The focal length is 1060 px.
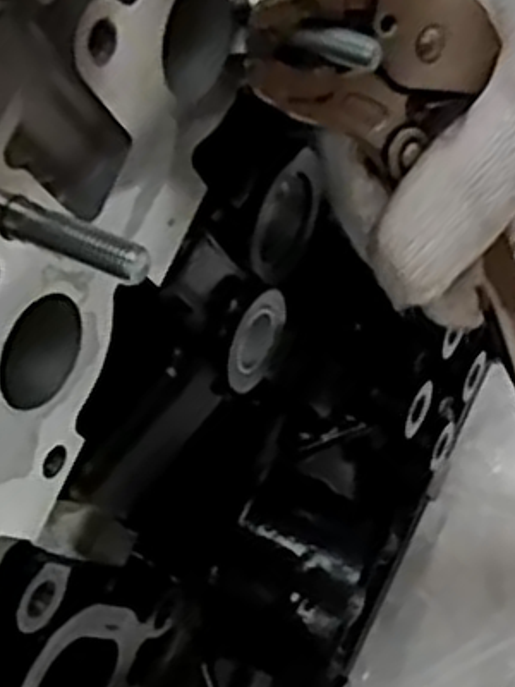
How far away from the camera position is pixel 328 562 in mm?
363

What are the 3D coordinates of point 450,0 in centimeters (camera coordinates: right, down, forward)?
(4.9, -8.4, 27.4)

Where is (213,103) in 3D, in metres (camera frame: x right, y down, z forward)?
(-0.009, -0.053, 0.255)

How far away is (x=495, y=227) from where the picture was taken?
276 millimetres

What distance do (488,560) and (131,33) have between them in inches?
15.24

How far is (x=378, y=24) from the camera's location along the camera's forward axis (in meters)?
0.263

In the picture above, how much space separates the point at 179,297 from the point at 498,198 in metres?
0.087

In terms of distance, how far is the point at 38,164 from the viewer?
0.226m

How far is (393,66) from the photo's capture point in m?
0.270

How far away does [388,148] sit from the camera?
283mm

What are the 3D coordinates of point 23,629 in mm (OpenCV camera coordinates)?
(-59, 72, 267)

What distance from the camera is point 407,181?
0.280m

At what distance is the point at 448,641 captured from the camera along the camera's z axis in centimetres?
49.3

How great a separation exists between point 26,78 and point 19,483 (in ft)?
0.279

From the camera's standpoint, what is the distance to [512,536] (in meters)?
0.551
